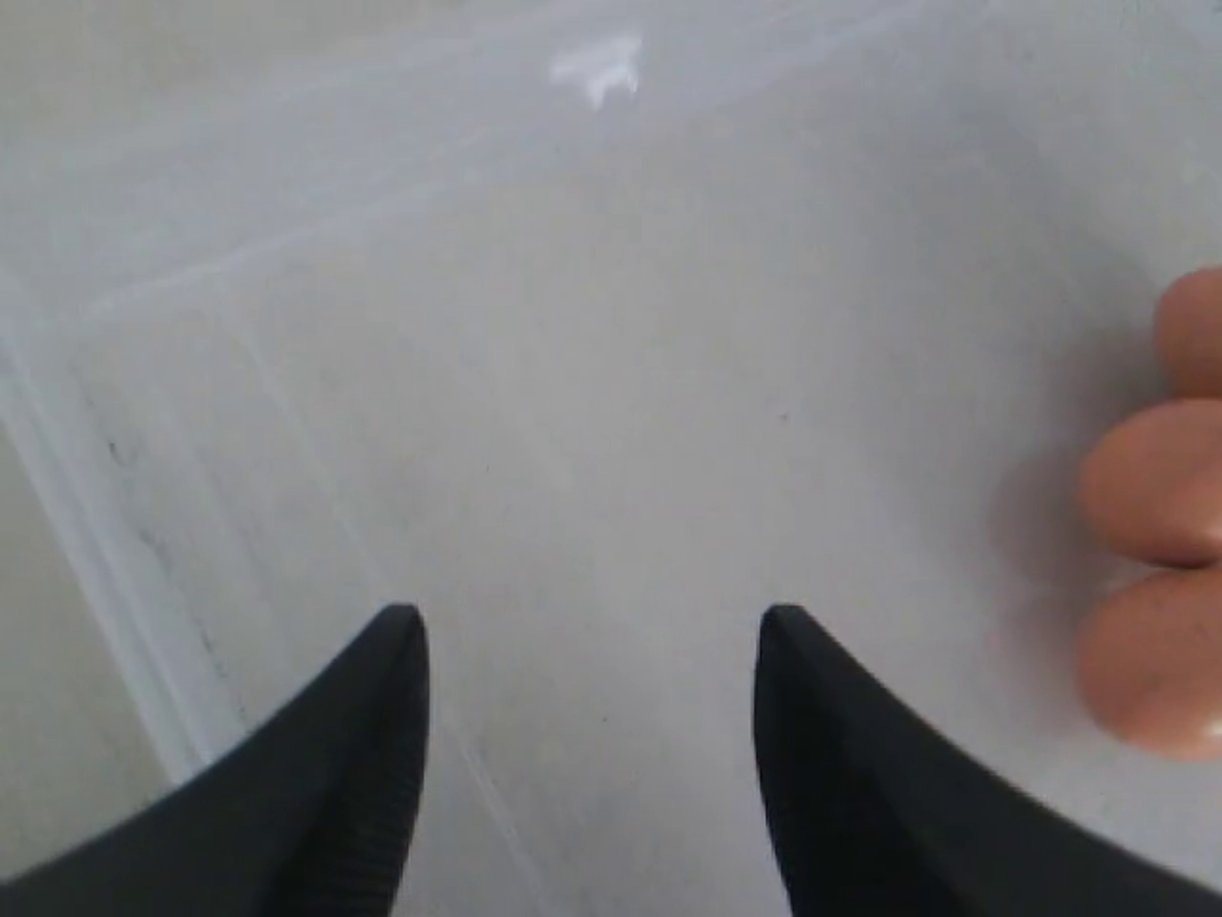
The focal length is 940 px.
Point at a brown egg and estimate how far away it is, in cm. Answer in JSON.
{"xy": [1152, 640], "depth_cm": 21.7}
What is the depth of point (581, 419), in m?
0.251
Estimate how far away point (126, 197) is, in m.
0.247
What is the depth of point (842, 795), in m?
0.093
